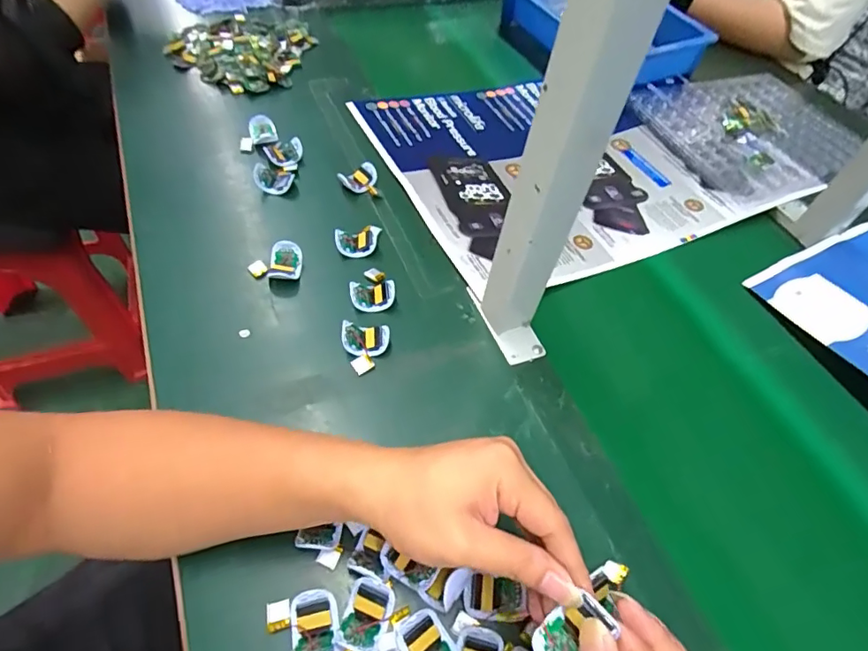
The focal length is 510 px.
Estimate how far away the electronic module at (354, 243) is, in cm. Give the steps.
Edge pixels: (334, 236), (381, 231)
Actual size ~ 5.0 cm
Apparent size = sqrt((381 - 334)**2 + (236 - 231)**2) = 47 px
Distance = focal length * actual size / apparent size = 510 * 5.0 / 47 = 54.3 cm
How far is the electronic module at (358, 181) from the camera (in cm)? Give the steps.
Edge pixels: (336, 176), (377, 176)
Actual size ~ 4.7 cm
Apparent size = 377 - 336 = 41 px
Distance = focal length * actual size / apparent size = 510 * 4.7 / 41 = 58.5 cm
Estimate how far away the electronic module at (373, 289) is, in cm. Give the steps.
Edge pixels: (349, 290), (395, 290)
Actual size ~ 4.6 cm
Apparent size = 395 - 349 = 46 px
Distance = focal length * actual size / apparent size = 510 * 4.6 / 46 = 51.0 cm
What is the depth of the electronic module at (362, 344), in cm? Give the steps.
Edge pixels: (361, 326), (361, 376)
Actual size ~ 4.5 cm
Apparent size = 376 - 326 = 50 px
Distance = focal length * actual size / apparent size = 510 * 4.5 / 50 = 45.9 cm
